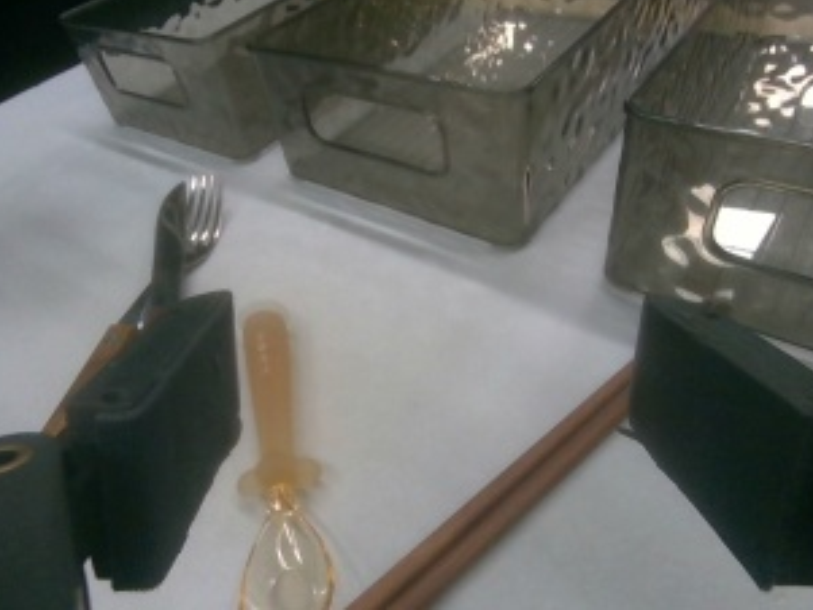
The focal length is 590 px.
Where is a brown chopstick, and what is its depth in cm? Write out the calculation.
Location: (422, 576)
Endpoints: (489, 486), (517, 518)
Apparent size = sqrt((517 - 489)^2 + (518 - 486)^2) = 43 px
Real size: about 1.2 cm
Distance = focal length * real size / apparent size = 590 * 1.2 / 43 = 16.5 cm
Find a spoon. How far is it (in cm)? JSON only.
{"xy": [287, 576], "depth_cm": 17.5}
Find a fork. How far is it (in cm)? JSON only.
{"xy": [187, 228], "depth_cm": 30.7}
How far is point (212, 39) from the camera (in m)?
0.306
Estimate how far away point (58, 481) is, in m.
0.061
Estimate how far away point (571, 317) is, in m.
0.231
